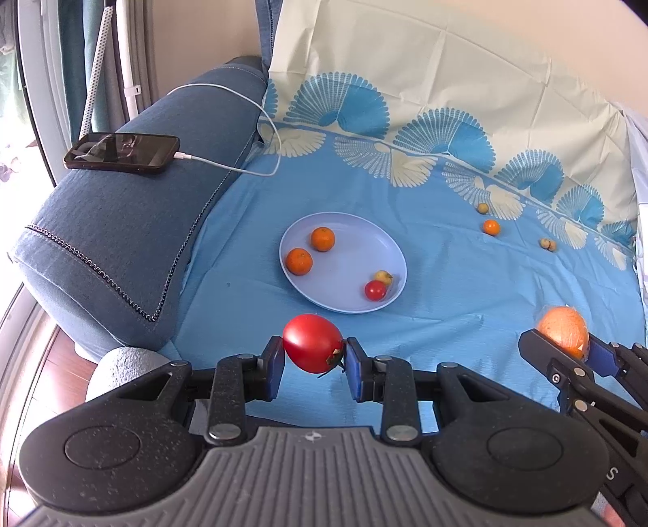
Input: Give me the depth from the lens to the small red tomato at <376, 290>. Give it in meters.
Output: Approximately 0.414 m.
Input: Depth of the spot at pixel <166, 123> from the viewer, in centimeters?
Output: Approximately 37.8 cm.
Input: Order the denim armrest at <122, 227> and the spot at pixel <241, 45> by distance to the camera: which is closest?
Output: The denim armrest at <122, 227>.
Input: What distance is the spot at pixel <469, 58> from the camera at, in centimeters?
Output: Approximately 52.1 cm.
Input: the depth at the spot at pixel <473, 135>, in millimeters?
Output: Approximately 641 mm.
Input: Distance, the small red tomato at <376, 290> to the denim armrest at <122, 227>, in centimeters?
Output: Approximately 33.1 cm.
